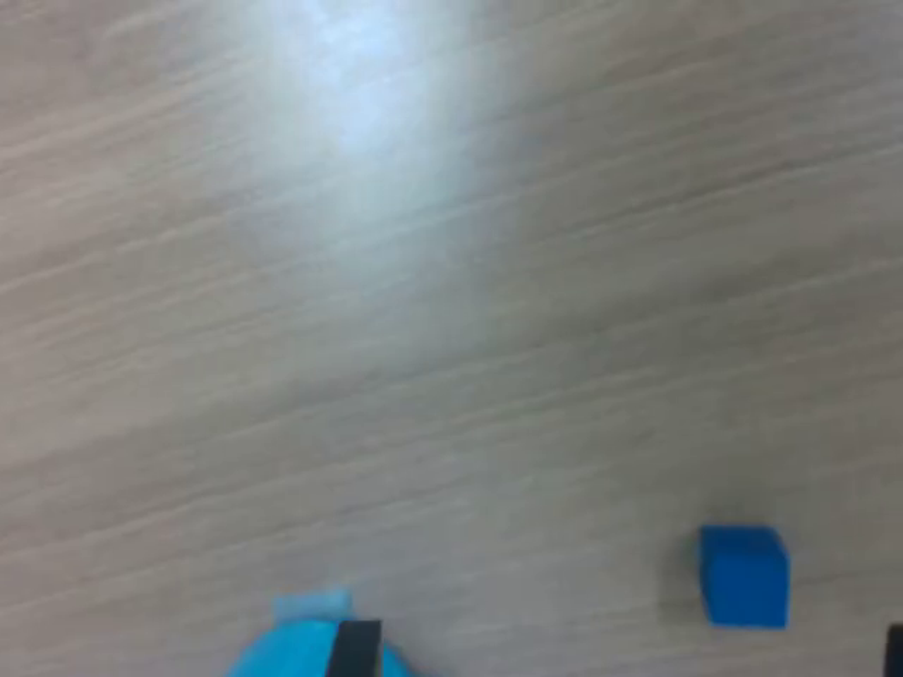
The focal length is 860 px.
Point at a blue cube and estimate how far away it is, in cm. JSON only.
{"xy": [744, 567], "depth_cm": 29.1}
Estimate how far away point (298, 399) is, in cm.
33.5
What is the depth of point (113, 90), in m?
0.328
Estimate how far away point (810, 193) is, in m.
0.296
